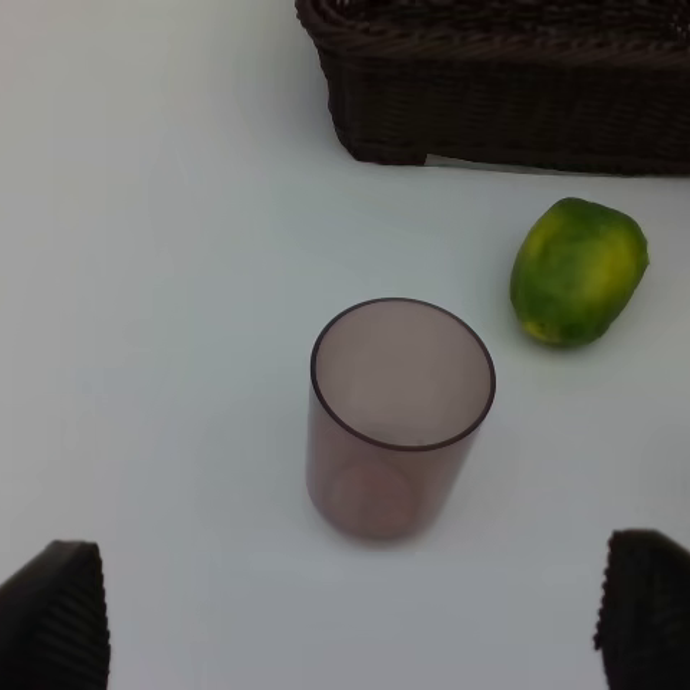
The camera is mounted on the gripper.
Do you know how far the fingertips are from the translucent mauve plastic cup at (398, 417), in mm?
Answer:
The fingertips are 264 mm from the translucent mauve plastic cup at (398, 417).
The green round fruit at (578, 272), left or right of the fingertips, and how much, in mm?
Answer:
Roughly 119 mm to the right.
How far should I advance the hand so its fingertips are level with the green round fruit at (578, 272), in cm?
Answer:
I'd say 30.6 cm.
